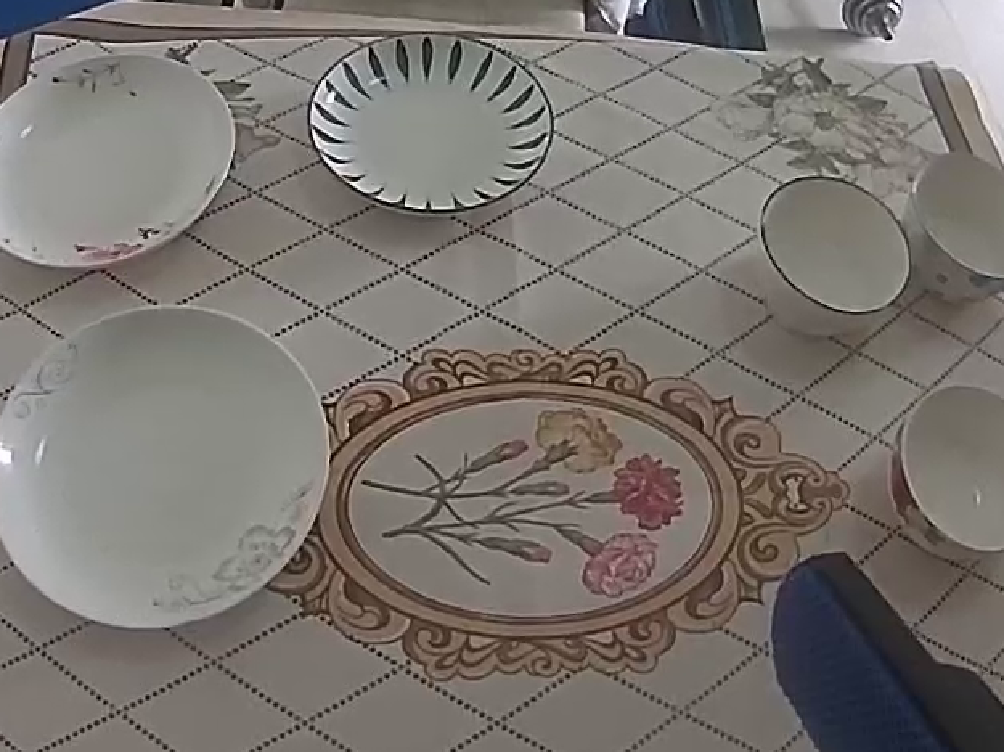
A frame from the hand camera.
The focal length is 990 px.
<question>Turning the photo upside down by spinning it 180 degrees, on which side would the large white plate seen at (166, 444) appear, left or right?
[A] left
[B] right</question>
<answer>B</answer>
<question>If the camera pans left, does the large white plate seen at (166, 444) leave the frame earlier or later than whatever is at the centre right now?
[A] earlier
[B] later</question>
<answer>B</answer>
